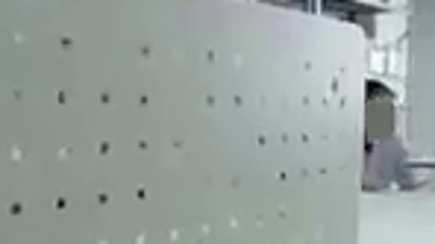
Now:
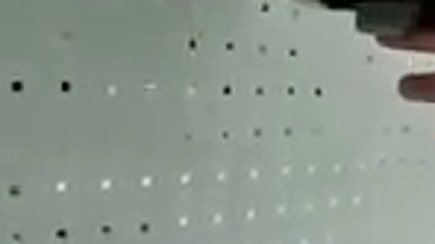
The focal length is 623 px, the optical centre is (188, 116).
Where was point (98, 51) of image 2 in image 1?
out of view
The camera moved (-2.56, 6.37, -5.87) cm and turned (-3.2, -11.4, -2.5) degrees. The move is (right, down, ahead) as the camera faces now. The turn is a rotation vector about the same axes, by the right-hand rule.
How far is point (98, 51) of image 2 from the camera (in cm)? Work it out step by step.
Match in image 1: out of view, so can't triangulate
Depth by eye ≈ 31.9 cm
